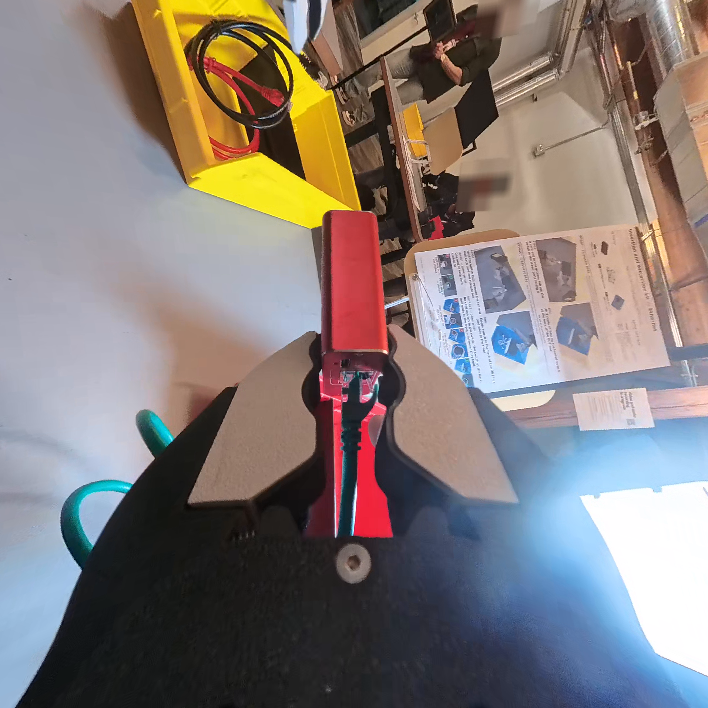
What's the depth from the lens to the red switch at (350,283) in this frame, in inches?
4.4 inches.

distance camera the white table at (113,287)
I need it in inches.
9.5 inches.

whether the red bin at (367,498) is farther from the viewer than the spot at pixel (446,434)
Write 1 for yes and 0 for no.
1

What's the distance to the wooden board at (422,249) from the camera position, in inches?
22.7 inches.

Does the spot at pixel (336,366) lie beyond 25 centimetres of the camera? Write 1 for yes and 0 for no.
0

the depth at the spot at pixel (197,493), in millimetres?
64 millimetres.

